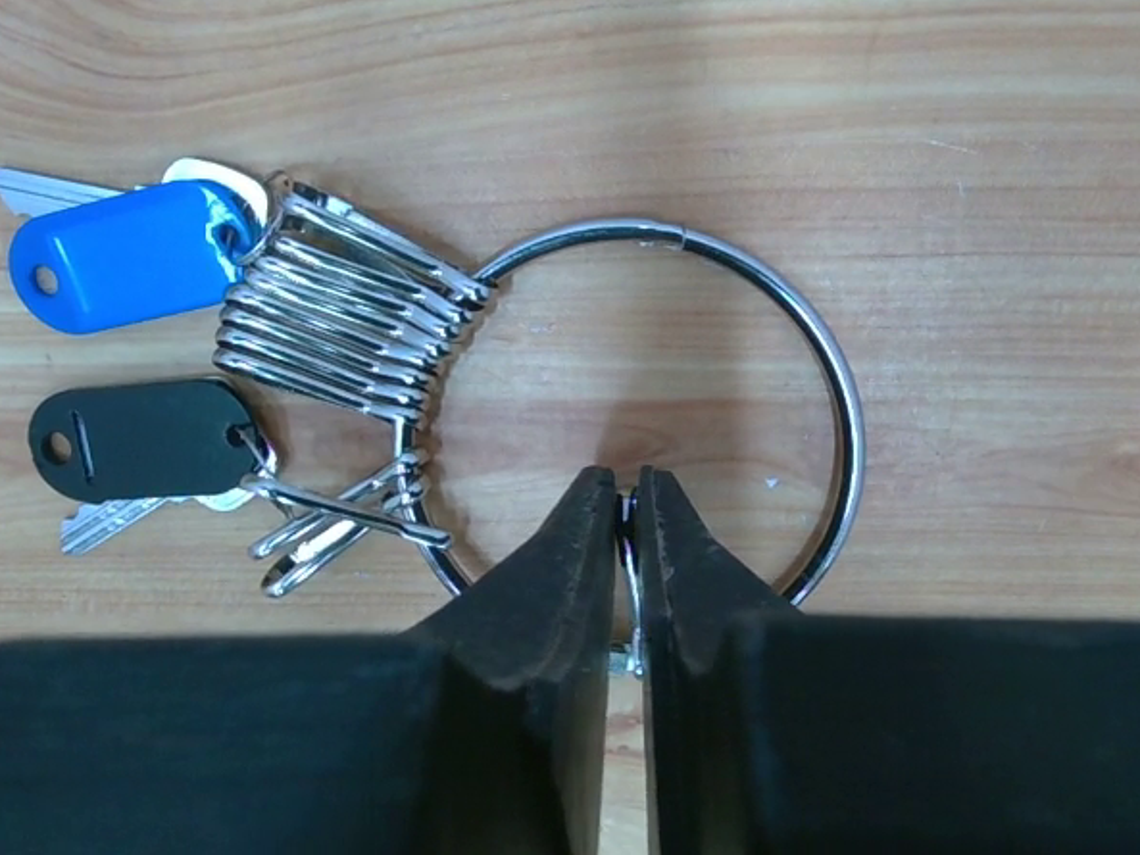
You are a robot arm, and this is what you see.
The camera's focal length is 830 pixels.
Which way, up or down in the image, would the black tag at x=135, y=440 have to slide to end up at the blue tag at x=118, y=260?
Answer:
up
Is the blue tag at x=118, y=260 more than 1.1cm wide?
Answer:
yes
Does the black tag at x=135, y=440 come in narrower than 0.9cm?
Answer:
no
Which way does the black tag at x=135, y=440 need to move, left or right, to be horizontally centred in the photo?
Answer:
right
